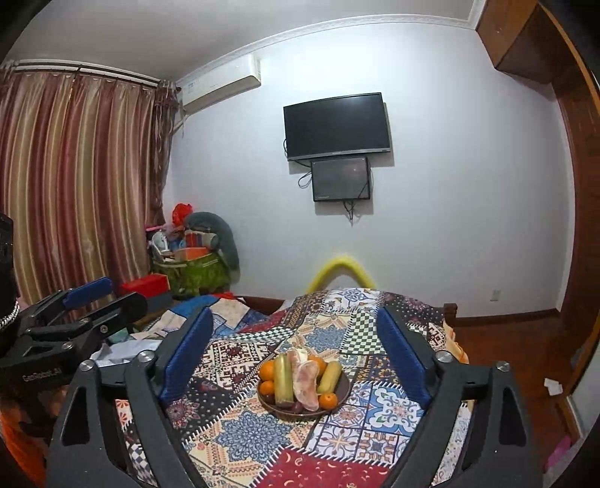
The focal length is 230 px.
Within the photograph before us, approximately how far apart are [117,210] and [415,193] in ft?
7.500

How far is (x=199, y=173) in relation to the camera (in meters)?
1.976

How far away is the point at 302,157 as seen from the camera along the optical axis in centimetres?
152.8

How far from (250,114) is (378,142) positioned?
41.78 inches

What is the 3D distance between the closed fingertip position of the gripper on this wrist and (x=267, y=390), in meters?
0.365

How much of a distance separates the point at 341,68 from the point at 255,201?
127.0 cm

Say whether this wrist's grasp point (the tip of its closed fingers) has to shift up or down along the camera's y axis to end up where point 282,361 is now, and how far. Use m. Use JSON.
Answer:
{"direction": "down", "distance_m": 0.188}

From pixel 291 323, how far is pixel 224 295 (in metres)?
0.644

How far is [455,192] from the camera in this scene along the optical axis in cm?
124.6

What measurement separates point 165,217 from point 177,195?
252 mm

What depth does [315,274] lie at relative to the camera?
1752mm

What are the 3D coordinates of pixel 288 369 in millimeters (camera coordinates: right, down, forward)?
(-10, 237, 416)

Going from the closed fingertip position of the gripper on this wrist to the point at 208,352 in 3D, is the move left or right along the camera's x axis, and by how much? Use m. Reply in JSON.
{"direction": "left", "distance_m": 0.236}

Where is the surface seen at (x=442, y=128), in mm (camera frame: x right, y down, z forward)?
(1016, -813, 1179)

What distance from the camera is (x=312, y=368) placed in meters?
0.403

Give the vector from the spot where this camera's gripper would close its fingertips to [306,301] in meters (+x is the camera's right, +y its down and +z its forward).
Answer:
(0.050, 0.167, 0.754)

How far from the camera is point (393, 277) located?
1.535m

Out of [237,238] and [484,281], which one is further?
[237,238]

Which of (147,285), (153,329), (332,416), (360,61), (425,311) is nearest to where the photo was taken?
(332,416)

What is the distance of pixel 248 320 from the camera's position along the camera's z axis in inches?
45.29

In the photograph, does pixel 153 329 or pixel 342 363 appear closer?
pixel 342 363

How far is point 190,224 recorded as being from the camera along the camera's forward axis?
1899 mm

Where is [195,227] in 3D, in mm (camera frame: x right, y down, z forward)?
(-832, -185, 1868)

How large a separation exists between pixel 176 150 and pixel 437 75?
247.2 centimetres

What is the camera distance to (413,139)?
1.282 metres

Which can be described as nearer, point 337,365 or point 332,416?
point 332,416

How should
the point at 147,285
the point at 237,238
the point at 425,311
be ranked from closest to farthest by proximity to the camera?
1. the point at 425,311
2. the point at 147,285
3. the point at 237,238
